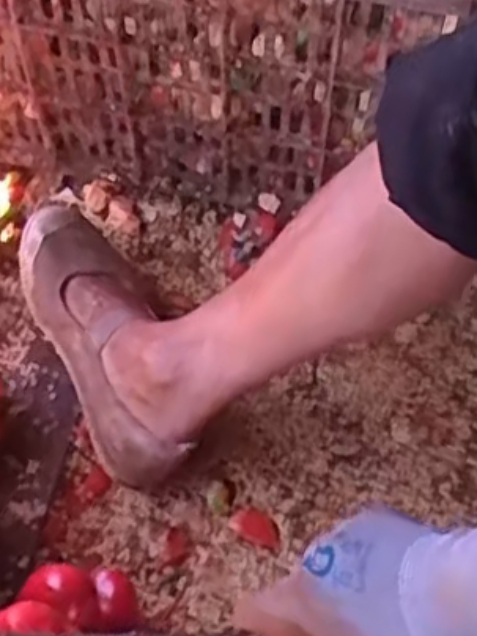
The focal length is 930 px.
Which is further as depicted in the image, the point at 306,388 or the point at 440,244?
the point at 306,388

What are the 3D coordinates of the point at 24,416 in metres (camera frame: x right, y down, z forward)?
(-0.168, 0.077, 0.742)

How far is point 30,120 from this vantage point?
79.5 cm

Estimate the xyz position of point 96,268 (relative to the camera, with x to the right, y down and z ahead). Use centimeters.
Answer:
(-11.4, -4.0, 75.1)

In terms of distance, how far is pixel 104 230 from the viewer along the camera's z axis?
2.759 feet

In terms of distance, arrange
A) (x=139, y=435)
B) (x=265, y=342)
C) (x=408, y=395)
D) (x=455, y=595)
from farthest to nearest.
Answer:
(x=408, y=395)
(x=139, y=435)
(x=265, y=342)
(x=455, y=595)

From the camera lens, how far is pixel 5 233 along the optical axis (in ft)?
2.77

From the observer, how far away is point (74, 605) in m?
0.58

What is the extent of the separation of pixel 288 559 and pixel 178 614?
0.09 meters

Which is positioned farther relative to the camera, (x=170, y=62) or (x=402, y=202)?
(x=170, y=62)

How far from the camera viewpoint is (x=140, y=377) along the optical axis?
0.67m

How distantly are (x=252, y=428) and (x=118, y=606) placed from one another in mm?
208

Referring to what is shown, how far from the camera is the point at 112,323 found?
2.342ft

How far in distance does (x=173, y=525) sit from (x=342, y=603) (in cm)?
31.7

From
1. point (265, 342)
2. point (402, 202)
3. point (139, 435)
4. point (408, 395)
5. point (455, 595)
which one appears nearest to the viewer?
point (455, 595)

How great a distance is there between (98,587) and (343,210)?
0.916ft

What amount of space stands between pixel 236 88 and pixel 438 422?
0.31 metres

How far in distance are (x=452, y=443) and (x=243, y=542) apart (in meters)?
0.18

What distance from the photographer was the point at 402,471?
74.0 cm

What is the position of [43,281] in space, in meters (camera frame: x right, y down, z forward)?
(-0.155, -0.030, 0.740)

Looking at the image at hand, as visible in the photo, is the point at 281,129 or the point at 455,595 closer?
the point at 455,595

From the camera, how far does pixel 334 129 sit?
0.72m

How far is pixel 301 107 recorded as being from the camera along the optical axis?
0.71m
